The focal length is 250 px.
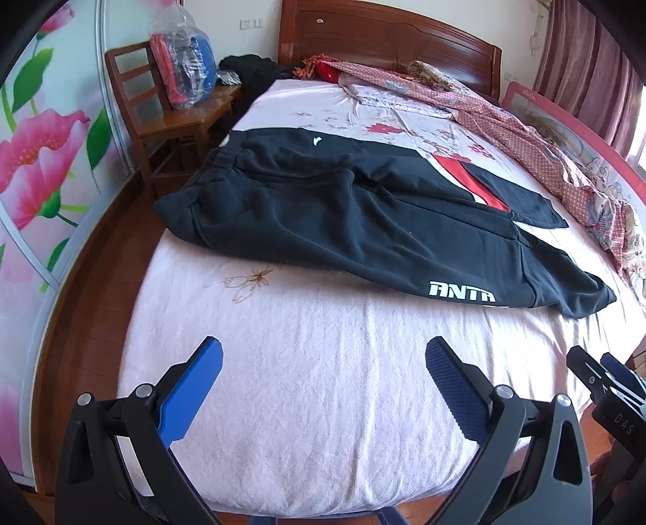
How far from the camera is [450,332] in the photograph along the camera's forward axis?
240mm

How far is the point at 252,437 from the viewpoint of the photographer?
0.170 metres

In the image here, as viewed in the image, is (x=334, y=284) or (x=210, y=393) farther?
(x=334, y=284)

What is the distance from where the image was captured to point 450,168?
46.8cm

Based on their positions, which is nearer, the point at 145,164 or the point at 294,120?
the point at 294,120

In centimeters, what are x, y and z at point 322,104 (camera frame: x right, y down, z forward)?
(-0.1, -57.2, 71.4)

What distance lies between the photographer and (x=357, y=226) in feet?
0.989

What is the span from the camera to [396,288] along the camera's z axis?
0.819 feet

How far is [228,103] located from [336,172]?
944 millimetres

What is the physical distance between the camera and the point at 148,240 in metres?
0.934

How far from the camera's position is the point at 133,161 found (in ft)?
3.327

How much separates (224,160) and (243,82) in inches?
48.09

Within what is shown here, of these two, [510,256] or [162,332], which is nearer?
[162,332]

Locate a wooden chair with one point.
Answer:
[170, 117]

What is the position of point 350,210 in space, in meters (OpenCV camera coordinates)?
(0.033, -0.074, 0.296)

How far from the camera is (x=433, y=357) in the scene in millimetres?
102

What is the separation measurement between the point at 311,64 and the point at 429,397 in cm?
146.6

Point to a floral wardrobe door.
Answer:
(36, 162)

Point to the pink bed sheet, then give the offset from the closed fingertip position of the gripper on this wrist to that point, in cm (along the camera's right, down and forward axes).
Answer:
(323, 384), offset (0.1, 6.5, 7.3)

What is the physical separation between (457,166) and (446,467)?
575 millimetres

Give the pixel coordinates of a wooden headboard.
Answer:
(384, 40)
